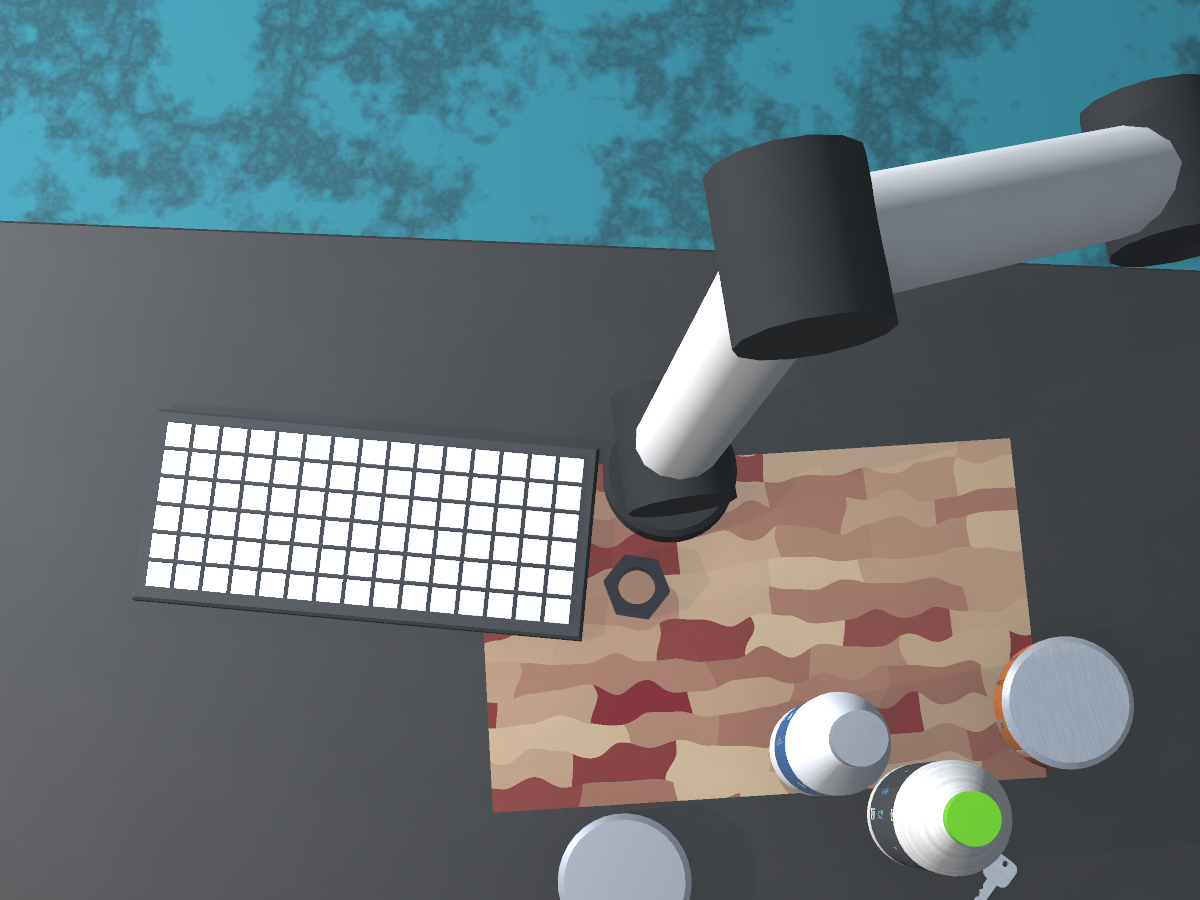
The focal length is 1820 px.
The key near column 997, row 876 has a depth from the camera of 1.18 m.
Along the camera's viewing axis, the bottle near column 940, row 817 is 1.02 m out.
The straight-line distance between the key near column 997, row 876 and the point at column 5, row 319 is 0.77 m.
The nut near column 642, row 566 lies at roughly 1.20 m from the camera.
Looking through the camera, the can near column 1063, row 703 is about 1.17 m away.
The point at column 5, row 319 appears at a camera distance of 1.26 m.
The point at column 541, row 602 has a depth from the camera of 1.20 m.
